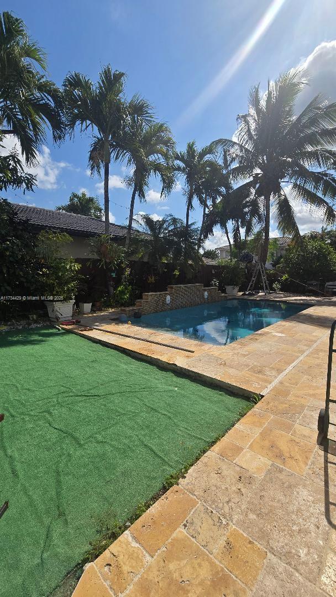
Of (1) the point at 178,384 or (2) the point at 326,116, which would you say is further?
(2) the point at 326,116

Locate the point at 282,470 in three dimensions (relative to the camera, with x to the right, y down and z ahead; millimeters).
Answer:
(955, 1434, 1979)

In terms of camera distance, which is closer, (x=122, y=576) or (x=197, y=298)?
(x=122, y=576)

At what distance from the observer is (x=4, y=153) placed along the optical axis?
767 cm

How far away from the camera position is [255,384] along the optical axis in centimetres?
344

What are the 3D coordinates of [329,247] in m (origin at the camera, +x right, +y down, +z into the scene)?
(11.54, -3.62, 17.03)

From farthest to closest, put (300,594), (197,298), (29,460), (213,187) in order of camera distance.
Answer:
(213,187), (197,298), (29,460), (300,594)

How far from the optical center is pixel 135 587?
1230mm

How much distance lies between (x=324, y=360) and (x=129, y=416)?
3.69 meters

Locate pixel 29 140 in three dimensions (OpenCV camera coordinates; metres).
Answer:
(-4.55, -5.17, 7.79)

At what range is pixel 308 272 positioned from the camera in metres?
17.4

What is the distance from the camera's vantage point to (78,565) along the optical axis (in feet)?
4.53

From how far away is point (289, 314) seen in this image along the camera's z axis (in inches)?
441

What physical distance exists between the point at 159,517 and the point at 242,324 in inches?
355

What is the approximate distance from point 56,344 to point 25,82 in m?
7.36

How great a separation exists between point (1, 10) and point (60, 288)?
744 cm

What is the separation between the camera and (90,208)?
31.4 meters

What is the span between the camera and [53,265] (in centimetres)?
786

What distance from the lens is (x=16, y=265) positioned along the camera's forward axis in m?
7.09

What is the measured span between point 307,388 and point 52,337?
5693 millimetres

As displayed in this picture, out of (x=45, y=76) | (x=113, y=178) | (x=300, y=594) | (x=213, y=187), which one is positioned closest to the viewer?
(x=300, y=594)

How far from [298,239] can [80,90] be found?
13.7 meters

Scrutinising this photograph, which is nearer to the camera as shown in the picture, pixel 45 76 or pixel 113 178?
pixel 45 76
